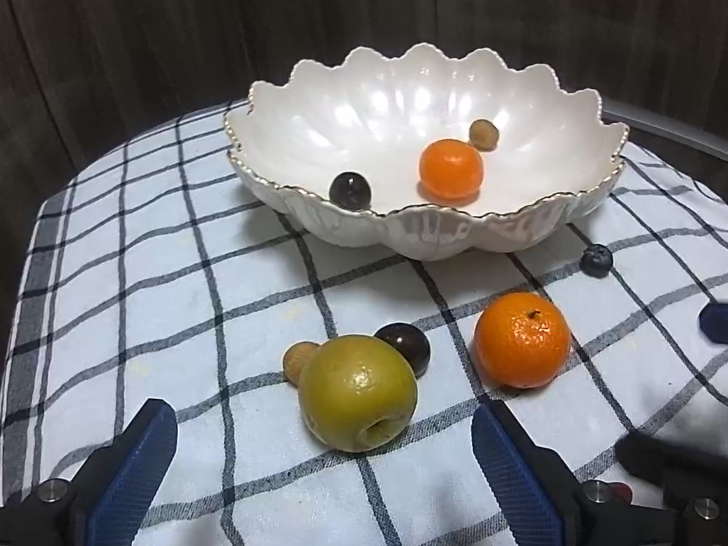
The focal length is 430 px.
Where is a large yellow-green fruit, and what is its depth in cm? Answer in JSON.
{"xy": [356, 382], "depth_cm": 15.3}
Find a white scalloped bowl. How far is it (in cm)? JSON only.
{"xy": [368, 115], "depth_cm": 37.0}
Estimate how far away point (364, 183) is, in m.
0.28
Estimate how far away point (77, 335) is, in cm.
24.1
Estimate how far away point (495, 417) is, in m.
0.10
